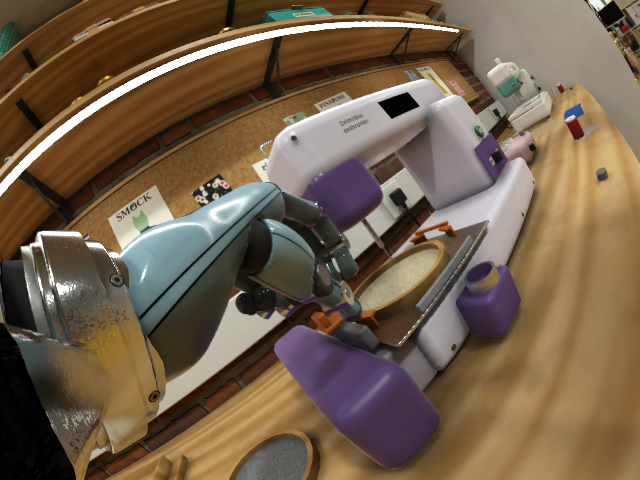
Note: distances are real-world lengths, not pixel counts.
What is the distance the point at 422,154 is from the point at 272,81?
0.53 m

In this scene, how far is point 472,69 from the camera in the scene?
3.932 feet

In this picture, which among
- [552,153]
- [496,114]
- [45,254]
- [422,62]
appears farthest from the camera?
[496,114]

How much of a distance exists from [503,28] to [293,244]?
1.85 meters

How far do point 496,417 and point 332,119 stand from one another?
318mm

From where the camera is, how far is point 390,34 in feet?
2.34

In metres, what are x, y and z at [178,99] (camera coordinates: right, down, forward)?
(-0.330, -0.328, 0.460)

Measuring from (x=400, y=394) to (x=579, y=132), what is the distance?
0.62m

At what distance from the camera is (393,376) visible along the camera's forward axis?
132 millimetres

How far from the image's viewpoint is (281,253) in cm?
11.0

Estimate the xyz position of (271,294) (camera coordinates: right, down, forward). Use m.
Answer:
(-0.030, 0.033, 0.150)

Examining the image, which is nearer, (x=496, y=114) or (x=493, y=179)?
(x=493, y=179)

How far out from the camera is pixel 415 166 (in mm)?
416

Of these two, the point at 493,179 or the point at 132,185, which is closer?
the point at 493,179

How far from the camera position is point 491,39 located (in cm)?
95.1

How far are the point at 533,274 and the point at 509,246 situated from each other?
56 mm

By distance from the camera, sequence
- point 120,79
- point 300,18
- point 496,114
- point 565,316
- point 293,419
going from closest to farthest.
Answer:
point 565,316 < point 293,419 < point 120,79 < point 300,18 < point 496,114

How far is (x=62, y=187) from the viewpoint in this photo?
0.36 meters

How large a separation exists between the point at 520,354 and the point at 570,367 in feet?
0.16

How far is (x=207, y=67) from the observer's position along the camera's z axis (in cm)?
43.2

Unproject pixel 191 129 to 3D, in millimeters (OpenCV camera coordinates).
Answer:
(-330, -284, 548)

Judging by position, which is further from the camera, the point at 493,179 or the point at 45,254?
the point at 493,179

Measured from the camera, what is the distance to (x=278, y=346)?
1.019 ft
